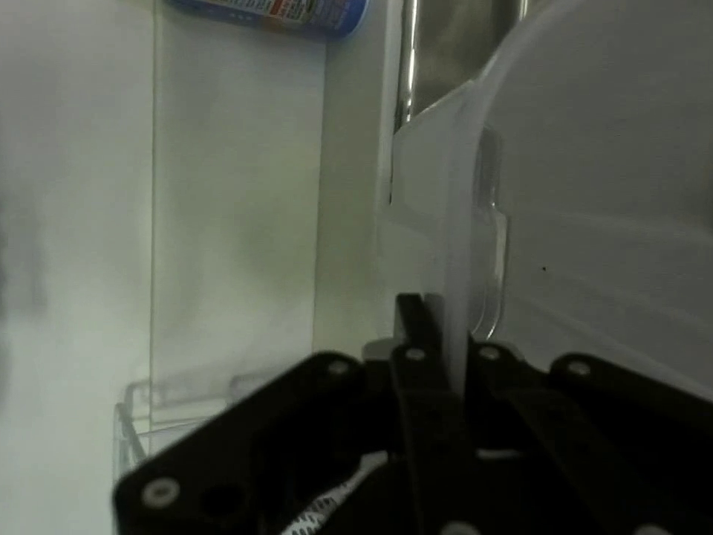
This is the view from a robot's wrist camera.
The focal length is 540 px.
<question>Tell me the distance between the camera and point (154, 94).</question>
<answer>42.2cm</answer>
<question>Does point (494, 75) or point (229, 41) sit farther from the camera?</question>
<answer>point (229, 41)</answer>
<question>Need depth of point (111, 91) from the camera.</question>
<answer>40.3cm</answer>
<question>Estimate the real-world distance between point (154, 94) and point (140, 40).</question>
<answer>4.0cm</answer>
<question>From the camera, how far is point (183, 406)?</question>
<answer>47.0cm</answer>
<question>how far away is point (140, 40) from the camera in this shot</question>
<answer>40.8cm</answer>
<question>What depth does the camera see point (192, 131) at?</question>
<answer>44.1cm</answer>
